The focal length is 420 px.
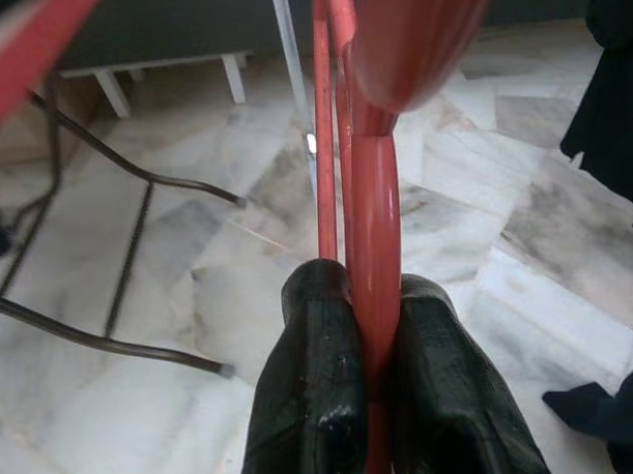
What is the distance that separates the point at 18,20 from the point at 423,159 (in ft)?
3.426

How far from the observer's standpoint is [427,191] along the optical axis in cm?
105.2

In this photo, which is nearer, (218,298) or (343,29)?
(343,29)

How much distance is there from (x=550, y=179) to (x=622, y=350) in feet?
1.477

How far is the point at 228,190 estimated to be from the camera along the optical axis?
1112 millimetres

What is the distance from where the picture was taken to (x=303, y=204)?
1056 mm

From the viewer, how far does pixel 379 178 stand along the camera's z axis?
6.8 centimetres

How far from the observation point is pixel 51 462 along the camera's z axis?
76.5 cm

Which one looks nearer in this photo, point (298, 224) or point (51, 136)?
point (51, 136)

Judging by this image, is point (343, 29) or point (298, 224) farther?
point (298, 224)

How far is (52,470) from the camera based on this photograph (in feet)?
2.483

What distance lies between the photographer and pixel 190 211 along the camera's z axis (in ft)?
3.526

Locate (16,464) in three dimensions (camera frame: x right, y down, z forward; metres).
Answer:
(-0.541, 0.410, 0.773)

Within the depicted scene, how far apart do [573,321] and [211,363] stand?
693 mm

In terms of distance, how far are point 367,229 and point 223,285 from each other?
0.880 metres

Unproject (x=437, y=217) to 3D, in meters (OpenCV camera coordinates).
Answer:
(0.288, -0.045, 0.997)

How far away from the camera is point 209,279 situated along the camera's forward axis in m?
0.929

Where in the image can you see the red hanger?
(371, 230)
